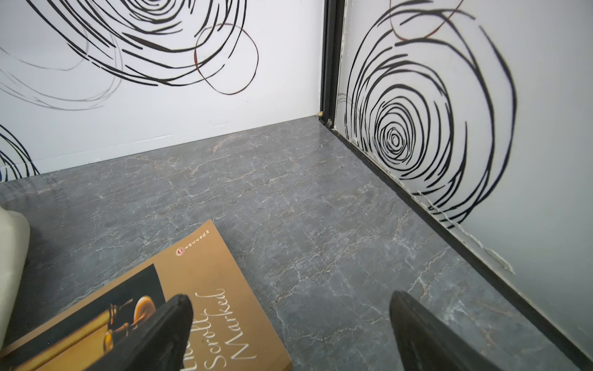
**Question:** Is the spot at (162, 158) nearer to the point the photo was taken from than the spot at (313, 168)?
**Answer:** No

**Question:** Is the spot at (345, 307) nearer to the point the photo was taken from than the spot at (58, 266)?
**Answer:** Yes

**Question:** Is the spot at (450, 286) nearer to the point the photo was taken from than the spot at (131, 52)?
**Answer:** Yes

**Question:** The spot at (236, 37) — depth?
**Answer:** 39.6 cm

